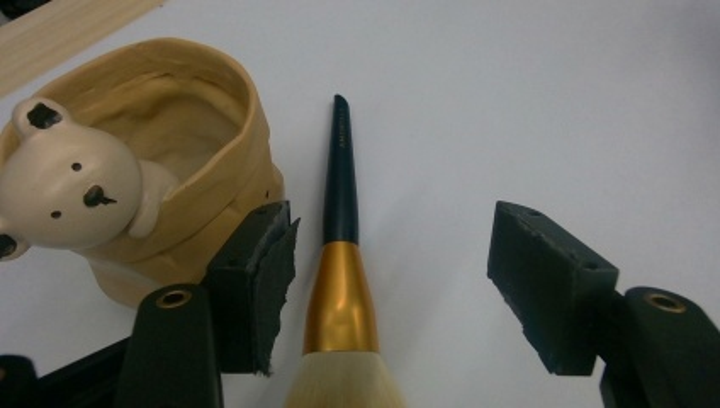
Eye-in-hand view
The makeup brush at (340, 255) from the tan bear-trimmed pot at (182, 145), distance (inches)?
approximately 3.4 inches
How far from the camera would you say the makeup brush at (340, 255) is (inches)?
approximately 6.2 inches
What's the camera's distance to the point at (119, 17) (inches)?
approximately 10.5 inches
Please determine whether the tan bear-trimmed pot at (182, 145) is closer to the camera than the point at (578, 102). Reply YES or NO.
YES
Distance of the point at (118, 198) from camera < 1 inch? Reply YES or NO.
NO
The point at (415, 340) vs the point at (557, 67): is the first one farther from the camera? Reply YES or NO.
NO
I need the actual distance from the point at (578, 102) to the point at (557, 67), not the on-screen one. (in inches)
approximately 1.3 inches
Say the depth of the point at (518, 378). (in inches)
approximately 6.2 inches
